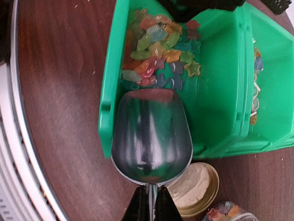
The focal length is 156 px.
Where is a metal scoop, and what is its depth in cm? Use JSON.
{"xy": [151, 133], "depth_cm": 10.7}
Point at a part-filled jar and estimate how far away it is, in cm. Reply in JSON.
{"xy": [227, 213], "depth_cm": 18.9}
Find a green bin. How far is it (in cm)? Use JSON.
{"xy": [108, 92], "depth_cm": 10.1}
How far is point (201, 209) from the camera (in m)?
0.19
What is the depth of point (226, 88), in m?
0.14
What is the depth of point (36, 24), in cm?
16.5
